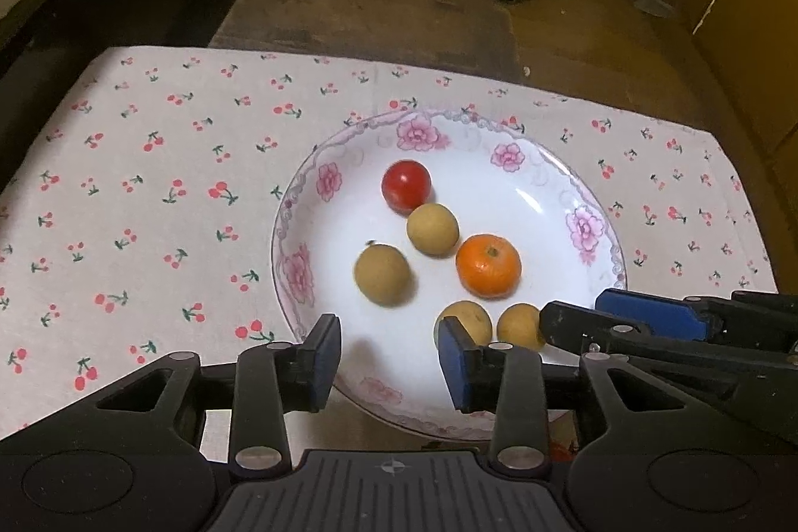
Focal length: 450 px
Sweeping your eyes across from the right edge, would the cherry-print cloth at pixel (124, 247) be seen before or after the midpoint?
Options: after | before
Answer: after
Trimming one side off the image so that the part of the cherry-print cloth at pixel (124, 247) is cut out, which side goes, the left or right?
Options: left | right
Answer: left
